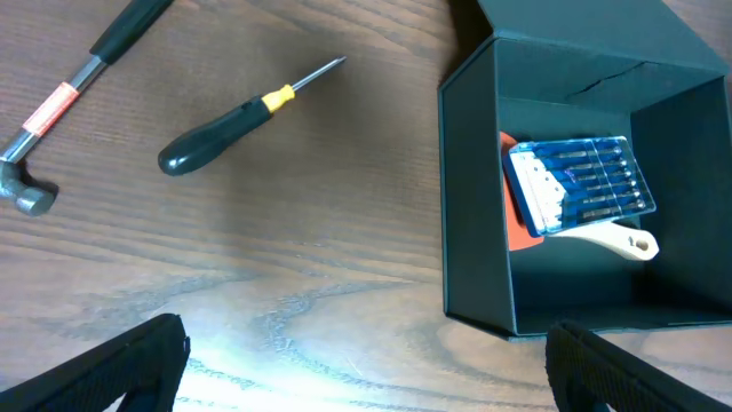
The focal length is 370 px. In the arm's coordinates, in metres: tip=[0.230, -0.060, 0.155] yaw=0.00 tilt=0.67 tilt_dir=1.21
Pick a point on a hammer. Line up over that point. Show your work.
Hammer: pixel (34, 199)
Spot straight below the gripper: (300, 292)
Gap right in the picture ~ -0.157 m
Gap up in the picture ~ 0.054 m
Picture right, in the arm's axes = (cos(yaw), sin(yaw)) = (cos(0.00), sin(0.00)) = (1.000, 0.000)
Picture up, in the arm's axes = (-sin(yaw), cos(yaw)) = (0.000, 1.000)
Move = gap right * picture right + gap up * picture up = -0.157 * (1.000, 0.000) + 0.054 * (0.000, 1.000) = (-0.157, 0.054) m
Target = tip + move = (0.230, -0.060) + (-0.157, 0.054) = (0.073, -0.006) m
Distance to move = sqrt((-0.157)**2 + 0.054**2) = 0.166 m
Lined up already (within 0.02 m)? 0.166 >= 0.02, so no
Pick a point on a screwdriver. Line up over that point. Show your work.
Screwdriver: pixel (197, 148)
Spot straight below the gripper: (300, 292)
Gap right in the picture ~ -0.071 m
Gap up in the picture ~ 0.091 m
Picture right, in the arm's axes = (cos(yaw), sin(yaw)) = (cos(0.00), sin(0.00)) = (1.000, 0.000)
Picture up, in the arm's axes = (-sin(yaw), cos(yaw)) = (0.000, 1.000)
Move = gap right * picture right + gap up * picture up = -0.071 * (1.000, 0.000) + 0.091 * (0.000, 1.000) = (-0.071, 0.091) m
Target = tip + move = (0.230, -0.060) + (-0.071, 0.091) = (0.159, 0.031) m
Distance to move = sqrt((-0.071)**2 + 0.091**2) = 0.115 m
Lined up already (within 0.02 m)? 0.115 >= 0.02, so no
